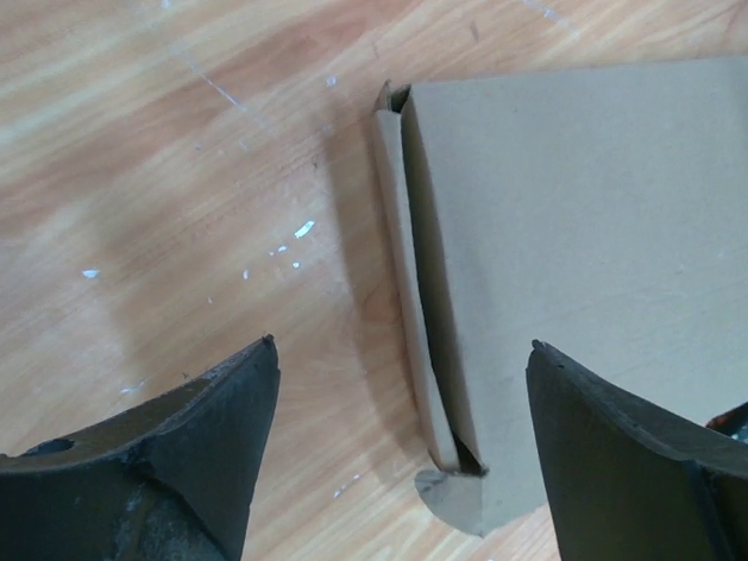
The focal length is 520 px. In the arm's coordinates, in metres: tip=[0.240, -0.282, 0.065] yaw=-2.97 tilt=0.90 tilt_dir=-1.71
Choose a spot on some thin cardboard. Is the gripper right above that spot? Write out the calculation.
Thin cardboard: pixel (589, 184)
Spot straight below the gripper: (352, 328)
Error right in the image: about 0.087 m
Error up in the image: about 0.058 m
Image right, in the arm's axes = (cos(yaw), sin(yaw)) = (cos(-2.97), sin(-2.97)) = (-0.985, -0.171)
Image up, in the arm's axes = (-sin(yaw), cos(yaw)) = (0.171, -0.985)
Move = error right * image right + error up * image up = 0.087 * (-0.985, -0.171) + 0.058 * (0.171, -0.985) = (-0.076, -0.072) m
Target = tip + move = (0.240, -0.282) + (-0.076, -0.072) = (0.164, -0.354) m
Length of the move = sqrt((-0.076)^2 + (-0.072)^2) = 0.105 m
Lined up (within 0.02 m)? 0.105 >= 0.02, so no
